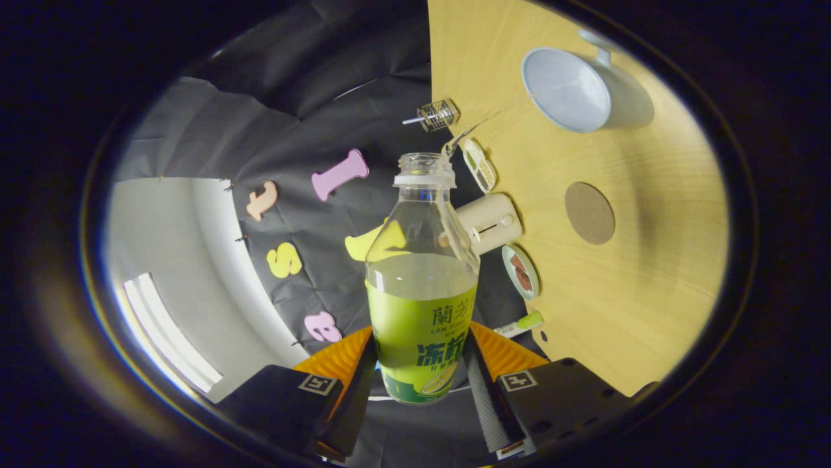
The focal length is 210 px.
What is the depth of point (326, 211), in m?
0.897
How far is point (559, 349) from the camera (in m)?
0.596
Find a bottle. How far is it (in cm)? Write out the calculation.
Location: (422, 260)
Edges: (366, 272), (476, 285)
Span in pixels = sqrt((476 - 366)^2 + (285 - 272)^2) = 111 px
True span: about 5.3 cm
Distance from the camera = focal length * true span / span in pixels = 210 * 5.3 / 111 = 10.0 cm
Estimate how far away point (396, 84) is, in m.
0.714
